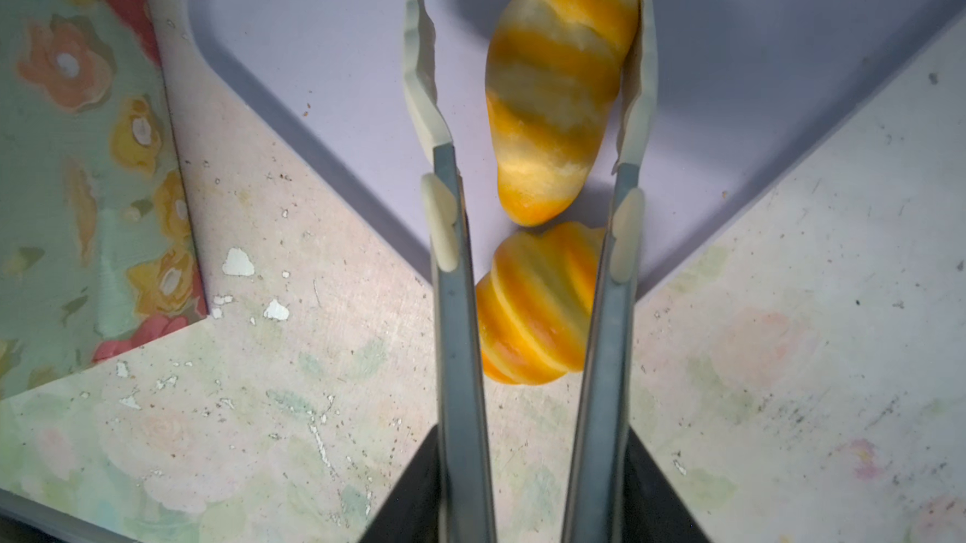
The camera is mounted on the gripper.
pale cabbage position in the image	no pale cabbage in view
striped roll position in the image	(559, 70)
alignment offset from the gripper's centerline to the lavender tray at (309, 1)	left: 4.2 inches / up: 3.9 inches
